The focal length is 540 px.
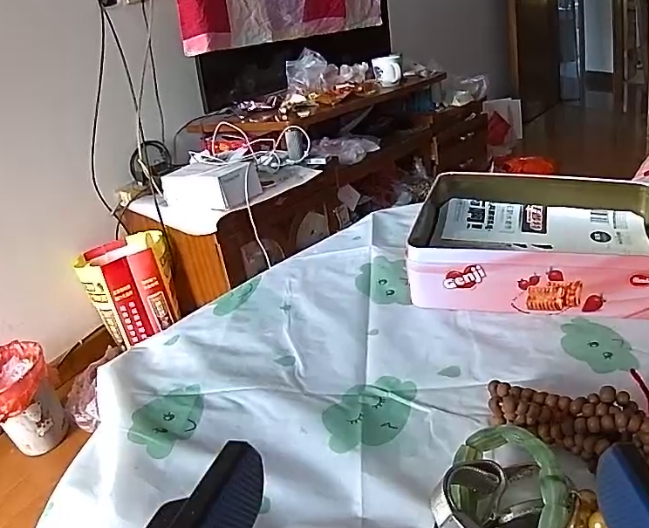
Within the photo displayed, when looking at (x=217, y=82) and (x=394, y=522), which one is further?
(x=217, y=82)

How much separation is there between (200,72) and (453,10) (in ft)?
5.479

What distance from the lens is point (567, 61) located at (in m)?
3.649

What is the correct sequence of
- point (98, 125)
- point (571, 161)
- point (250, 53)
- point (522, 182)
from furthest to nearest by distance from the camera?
point (571, 161) → point (250, 53) → point (98, 125) → point (522, 182)

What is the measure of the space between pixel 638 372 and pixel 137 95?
154.1cm

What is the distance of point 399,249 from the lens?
0.457m

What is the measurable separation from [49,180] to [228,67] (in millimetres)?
621

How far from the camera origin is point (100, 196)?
1476 mm

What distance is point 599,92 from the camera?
12.488 ft

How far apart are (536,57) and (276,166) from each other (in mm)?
2644

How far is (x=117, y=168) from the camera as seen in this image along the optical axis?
149.8 centimetres

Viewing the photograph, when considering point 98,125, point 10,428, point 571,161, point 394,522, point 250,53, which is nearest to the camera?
point 394,522

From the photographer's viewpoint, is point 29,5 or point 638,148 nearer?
point 29,5

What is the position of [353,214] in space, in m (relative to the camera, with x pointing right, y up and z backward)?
(0.091, 0.158, -1.713)

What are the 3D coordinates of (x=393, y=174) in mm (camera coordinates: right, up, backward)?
(237, 315, -1856)

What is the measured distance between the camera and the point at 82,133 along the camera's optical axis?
1397 mm

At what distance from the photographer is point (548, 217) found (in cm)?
45.9

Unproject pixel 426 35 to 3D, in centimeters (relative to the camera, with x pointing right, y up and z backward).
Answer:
(45.7, 112.2, -242.3)

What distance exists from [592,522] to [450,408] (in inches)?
4.57

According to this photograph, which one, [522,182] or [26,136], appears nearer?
[522,182]

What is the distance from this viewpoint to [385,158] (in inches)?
67.24

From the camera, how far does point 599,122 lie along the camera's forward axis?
3.253m

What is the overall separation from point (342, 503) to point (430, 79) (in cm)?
175.2
